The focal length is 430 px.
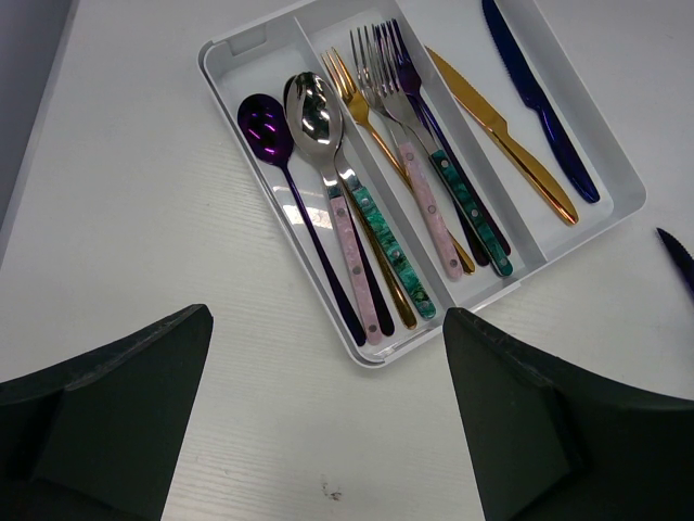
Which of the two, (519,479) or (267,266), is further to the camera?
(267,266)

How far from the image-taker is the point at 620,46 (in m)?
0.381

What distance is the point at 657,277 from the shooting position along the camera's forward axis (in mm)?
359

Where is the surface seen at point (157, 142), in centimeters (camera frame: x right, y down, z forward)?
(-14.9, -10.0, 33.9)

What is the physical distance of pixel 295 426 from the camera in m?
0.321

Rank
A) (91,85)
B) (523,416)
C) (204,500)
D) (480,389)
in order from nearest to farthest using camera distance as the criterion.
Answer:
1. (523,416)
2. (480,389)
3. (204,500)
4. (91,85)

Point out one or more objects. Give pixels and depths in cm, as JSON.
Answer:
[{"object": "white tray", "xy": [247, 65], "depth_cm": 34.6}, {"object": "gold knife", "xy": [499, 130], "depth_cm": 35.8}, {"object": "blue knife", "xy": [537, 92], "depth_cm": 36.4}]

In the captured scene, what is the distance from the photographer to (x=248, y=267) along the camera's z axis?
0.333m

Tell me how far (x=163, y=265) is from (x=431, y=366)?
22.4 centimetres

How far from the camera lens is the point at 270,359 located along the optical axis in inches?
12.83

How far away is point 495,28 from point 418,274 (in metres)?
0.229

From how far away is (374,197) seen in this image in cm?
33.9

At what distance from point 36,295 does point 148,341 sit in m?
0.280

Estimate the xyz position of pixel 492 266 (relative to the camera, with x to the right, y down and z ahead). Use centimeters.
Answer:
(12.2, 0.0, 34.4)

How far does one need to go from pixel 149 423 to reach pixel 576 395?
0.315 ft

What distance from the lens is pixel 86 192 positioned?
0.330 meters

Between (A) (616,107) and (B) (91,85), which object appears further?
(A) (616,107)

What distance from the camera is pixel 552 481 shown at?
2.92 inches
